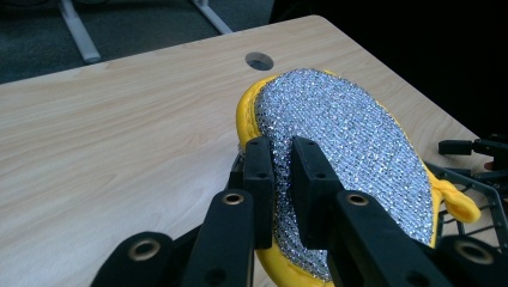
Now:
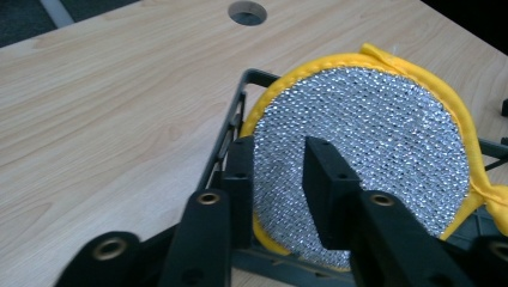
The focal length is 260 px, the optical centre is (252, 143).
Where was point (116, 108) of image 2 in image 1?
[162, 116]
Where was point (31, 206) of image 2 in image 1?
[101, 175]
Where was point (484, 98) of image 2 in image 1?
[428, 140]
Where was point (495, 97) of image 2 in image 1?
[436, 140]
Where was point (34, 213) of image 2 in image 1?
[103, 180]
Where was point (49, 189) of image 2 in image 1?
[114, 165]
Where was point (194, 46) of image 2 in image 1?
[220, 80]
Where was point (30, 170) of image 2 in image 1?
[101, 151]
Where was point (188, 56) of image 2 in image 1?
[215, 87]
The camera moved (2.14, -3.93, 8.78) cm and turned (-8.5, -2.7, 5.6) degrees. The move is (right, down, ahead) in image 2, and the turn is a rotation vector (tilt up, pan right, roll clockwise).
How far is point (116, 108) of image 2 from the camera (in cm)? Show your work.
Same point in image 1: (162, 116)
Lens distortion: small
With the camera's turn undone = (162, 116) rotated by (8.5, 2.7, -5.6) degrees = (169, 85)
Shift in x = 169 - 116 = 53 px
Pixels from centre = 169 - 252 = -83 px
Depth = (focal length * move right - pixels from centre * move ahead) / shift = (260 * 2.14 - (-83) * 8.78) / 53 = (556.4 - (-728.74)) / 53 = 1285.14 / 53 = 24.2 cm
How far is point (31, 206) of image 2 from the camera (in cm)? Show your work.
Same point in image 1: (101, 175)
Lens distortion: small
With the camera's turn undone = (101, 175) rotated by (8.5, 2.7, -5.6) degrees = (120, 149)
Shift in x = 120 - 31 = 89 px
Pixels from centre = 120 - 252 = -132 px
Depth = (focal length * move right - pixels from centre * move ahead) / shift = (260 * 2.14 - (-132) * 8.78) / 89 = (556.4 - (-1158.96)) / 89 = 1715.36 / 89 = 19.3 cm
